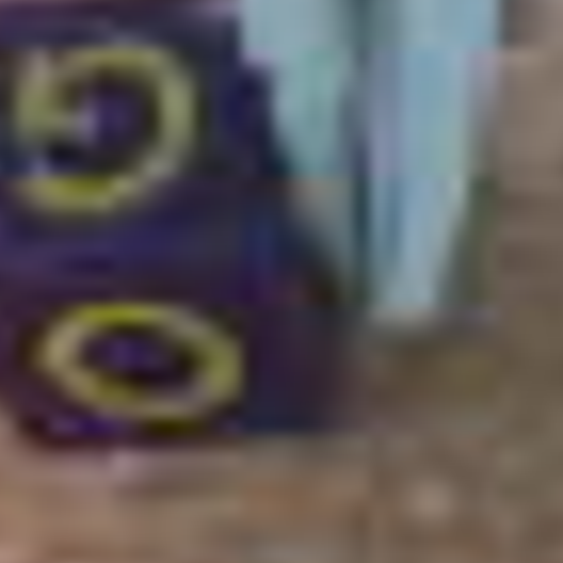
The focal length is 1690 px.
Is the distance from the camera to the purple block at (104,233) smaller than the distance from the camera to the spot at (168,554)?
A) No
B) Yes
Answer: A
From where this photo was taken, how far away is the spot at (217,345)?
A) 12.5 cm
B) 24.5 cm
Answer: B
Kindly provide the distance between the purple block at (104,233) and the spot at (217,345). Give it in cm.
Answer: 2.8 cm
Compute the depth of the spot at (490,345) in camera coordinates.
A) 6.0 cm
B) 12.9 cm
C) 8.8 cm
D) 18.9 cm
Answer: D
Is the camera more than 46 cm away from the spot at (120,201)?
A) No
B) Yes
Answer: A
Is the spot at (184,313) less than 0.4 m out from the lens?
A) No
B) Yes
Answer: B
